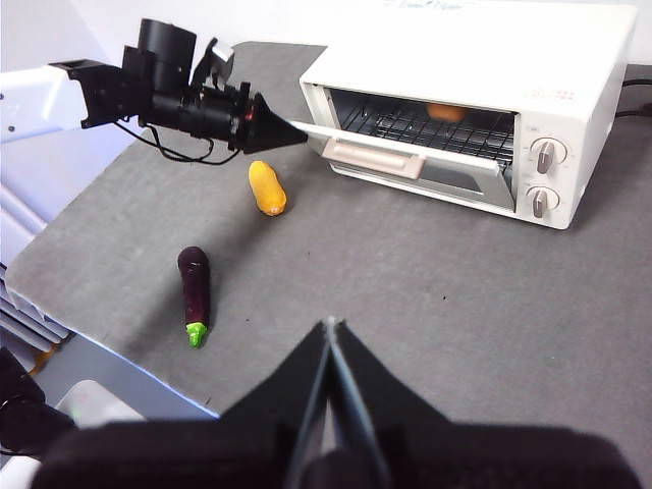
how far away is pixel (364,153) from the camera in this shot
0.620 m.
Say the depth of pixel (485,263).
0.611 m.
Say the depth of pixel (582,443).
0.056 m.
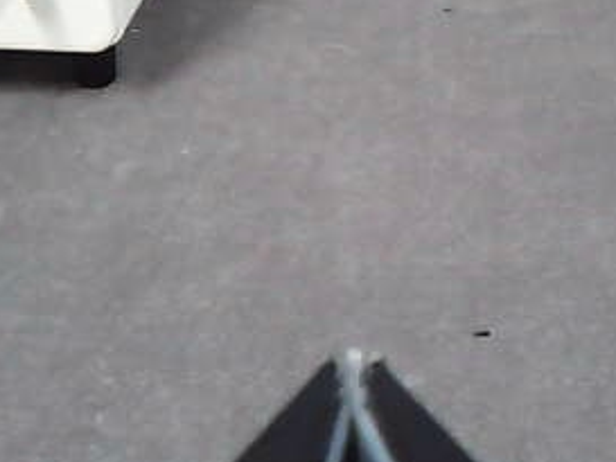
how far away is pixel (341,43) from the camera in this shot
0.485 m.
Say the depth of pixel (477,93).
0.443 m.
Say the depth of pixel (495,312).
0.325 m.
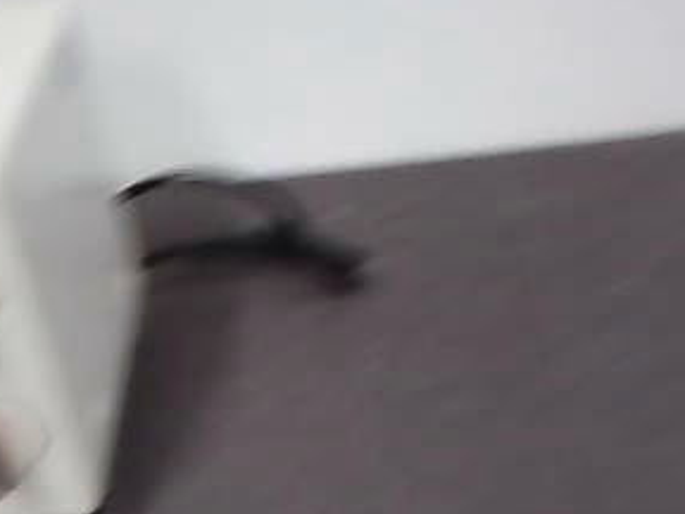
how far away is pixel (222,184) from the camera in this shot
0.831 m.
Say the depth of pixel (503,117).
0.837 m.
Say the depth of pixel (602,179).
0.801 m.
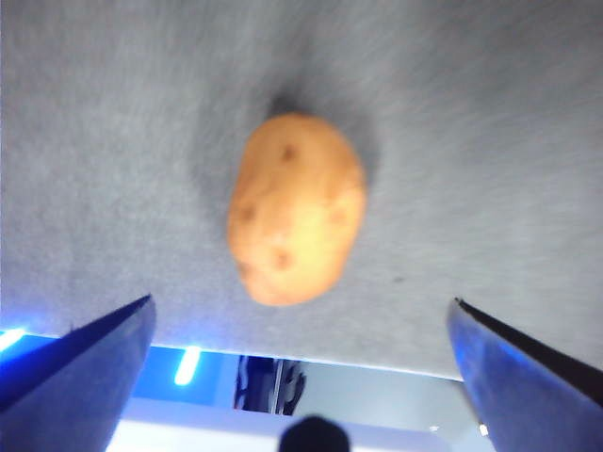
how far away is pixel (331,42) from the camera in this shot
0.222 m.
Say the depth of pixel (452,47).
0.225 m.
Say the depth of pixel (409,105).
0.232 m.
